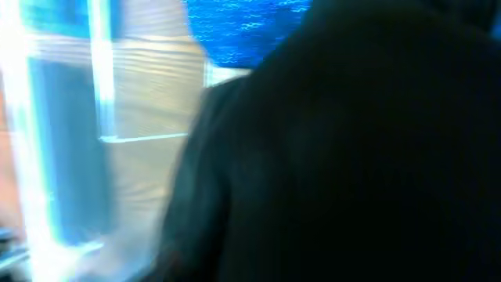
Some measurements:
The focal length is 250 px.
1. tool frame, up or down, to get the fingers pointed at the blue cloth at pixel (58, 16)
up
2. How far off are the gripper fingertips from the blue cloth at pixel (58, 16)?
around 0.401 m
